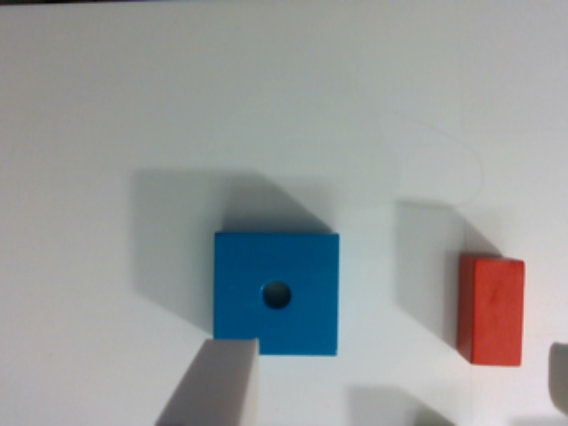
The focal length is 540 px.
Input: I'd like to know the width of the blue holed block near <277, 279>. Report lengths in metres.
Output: Somewhere near 0.068 m.
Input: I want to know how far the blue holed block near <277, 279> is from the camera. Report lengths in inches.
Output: 12.0 in from the camera.
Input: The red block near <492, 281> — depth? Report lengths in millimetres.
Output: Looks like 303 mm.
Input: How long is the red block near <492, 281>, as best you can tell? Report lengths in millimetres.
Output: 60 mm or so.
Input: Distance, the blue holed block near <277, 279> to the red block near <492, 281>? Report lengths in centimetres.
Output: 11.9 cm
